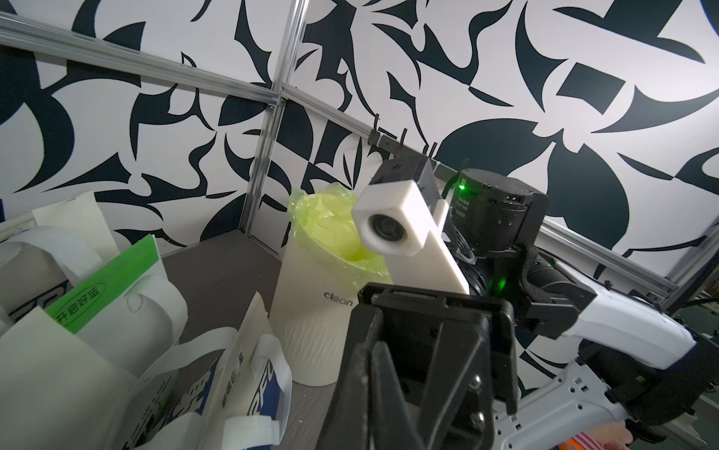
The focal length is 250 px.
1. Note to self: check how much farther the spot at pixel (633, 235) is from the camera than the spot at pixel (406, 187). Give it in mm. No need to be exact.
400
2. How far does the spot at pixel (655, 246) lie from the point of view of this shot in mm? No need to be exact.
515
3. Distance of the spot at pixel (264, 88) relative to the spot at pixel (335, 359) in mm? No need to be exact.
648
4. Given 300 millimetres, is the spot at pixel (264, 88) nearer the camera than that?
Nope
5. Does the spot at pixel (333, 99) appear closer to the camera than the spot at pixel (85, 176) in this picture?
Nope
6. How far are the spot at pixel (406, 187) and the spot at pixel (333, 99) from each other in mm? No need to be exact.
642
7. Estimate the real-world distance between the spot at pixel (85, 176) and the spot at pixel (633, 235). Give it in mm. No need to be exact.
1058
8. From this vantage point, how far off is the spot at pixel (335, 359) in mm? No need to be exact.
488
